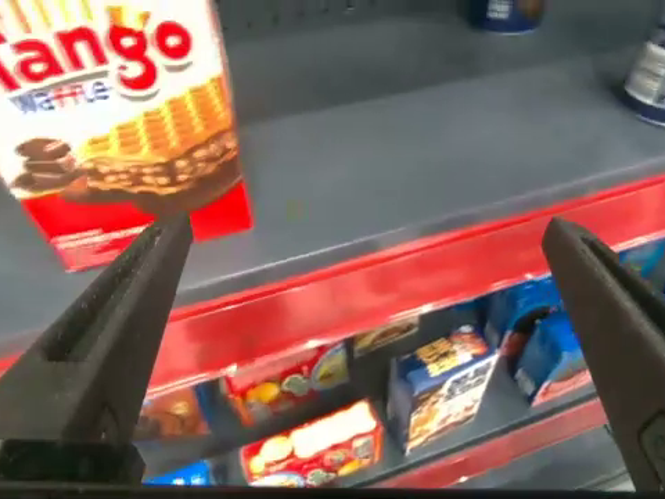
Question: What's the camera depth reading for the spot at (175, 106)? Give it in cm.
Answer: About 18.6 cm from the camera.

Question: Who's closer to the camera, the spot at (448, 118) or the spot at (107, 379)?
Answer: I'd say the spot at (107, 379).

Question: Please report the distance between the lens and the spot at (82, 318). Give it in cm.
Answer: 8.6 cm.

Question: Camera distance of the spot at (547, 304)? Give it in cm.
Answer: 54.0 cm, roughly.

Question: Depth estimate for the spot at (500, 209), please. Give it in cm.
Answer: Estimated at 24.8 cm.

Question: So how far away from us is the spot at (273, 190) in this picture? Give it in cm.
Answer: I'd say 26.0 cm.

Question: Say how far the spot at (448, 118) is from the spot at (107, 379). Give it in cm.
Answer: That's roughly 28.1 cm.

